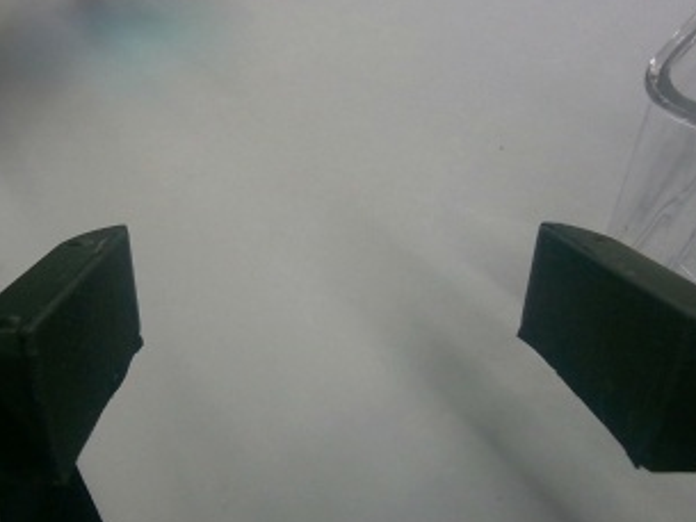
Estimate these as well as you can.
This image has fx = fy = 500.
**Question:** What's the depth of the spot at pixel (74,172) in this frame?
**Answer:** Roughly 242 millimeters

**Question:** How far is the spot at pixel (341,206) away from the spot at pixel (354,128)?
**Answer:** Roughly 37 millimeters

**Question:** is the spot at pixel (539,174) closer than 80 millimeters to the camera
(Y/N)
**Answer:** N

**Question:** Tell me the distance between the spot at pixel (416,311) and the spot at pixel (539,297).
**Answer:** Roughly 67 millimeters

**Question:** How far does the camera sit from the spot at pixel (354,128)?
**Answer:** Roughly 204 millimeters

